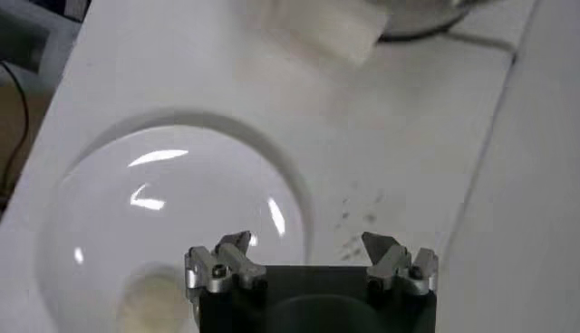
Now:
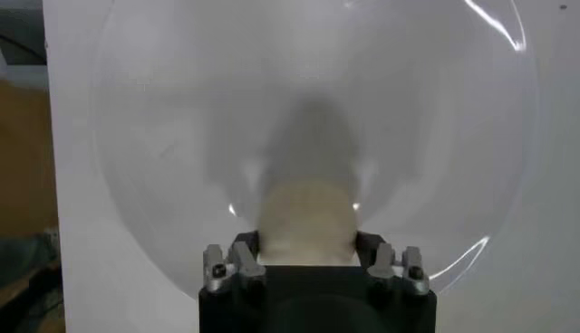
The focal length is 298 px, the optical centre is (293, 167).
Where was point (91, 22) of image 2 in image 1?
[69, 145]
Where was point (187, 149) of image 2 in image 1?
[99, 239]
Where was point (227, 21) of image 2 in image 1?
[152, 177]
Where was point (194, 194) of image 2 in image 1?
[92, 266]
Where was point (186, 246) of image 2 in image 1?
[73, 298]
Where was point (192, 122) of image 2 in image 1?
[109, 224]
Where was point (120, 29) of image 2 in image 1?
[85, 167]
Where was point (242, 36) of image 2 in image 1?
[158, 187]
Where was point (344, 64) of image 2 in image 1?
[212, 220]
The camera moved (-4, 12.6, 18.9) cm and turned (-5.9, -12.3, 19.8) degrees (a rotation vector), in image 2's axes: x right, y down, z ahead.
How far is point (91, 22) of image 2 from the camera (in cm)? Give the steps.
In image 1: (69, 145)
Lens distortion: small
With the camera's turn undone = (69, 145) rotated by (5.9, 12.3, -19.8) degrees = (155, 177)
Shift in y = 177 − 22 = 155 px
Pixels from centre = 177 − 167 = 10 px
Depth = (focal length × move down − pixels from centre × move ahead) ÷ shift = (298 × 12.6 − 10 × 18.9) ÷ 155 = (3754.8 − 189) ÷ 155 = 3565.8 ÷ 155 = 23.0 cm
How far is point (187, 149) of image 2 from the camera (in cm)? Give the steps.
In image 1: (99, 239)
Lens distortion: small
With the camera's turn undone = (99, 239) rotated by (5.9, 12.3, -19.8) degrees = (208, 246)
Shift in y = 246 − 149 = 97 px
Pixels from centre = 246 − 167 = 79 px
Depth = (focal length × move down − pixels from centre × move ahead) ÷ shift = (298 × 12.6 − 79 × 18.9) ÷ 97 = (3754.8 − 1493.1) ÷ 97 = 2261.7 ÷ 97 = 23.3 cm
